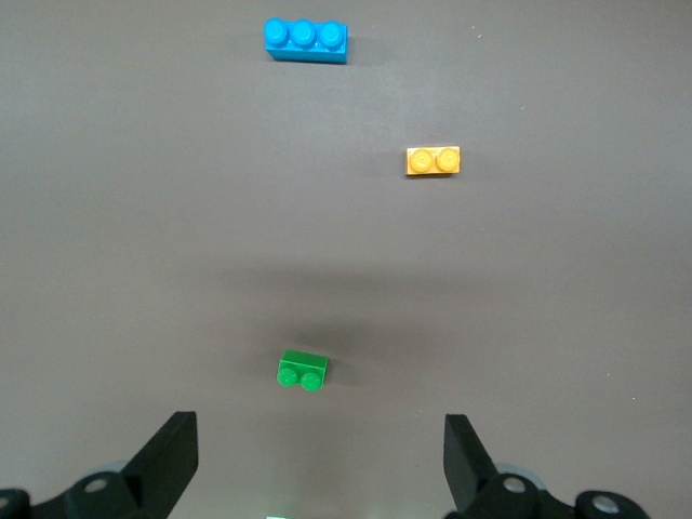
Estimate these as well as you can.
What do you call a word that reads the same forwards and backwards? A word that reads the same both ways is called a palindrome.
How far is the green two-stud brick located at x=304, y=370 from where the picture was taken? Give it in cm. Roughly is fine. about 56 cm
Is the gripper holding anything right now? No, there is nothing between its fingers.
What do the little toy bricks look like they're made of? They look like they're made of shiny plastic.
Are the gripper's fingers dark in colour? Yes, they're black.
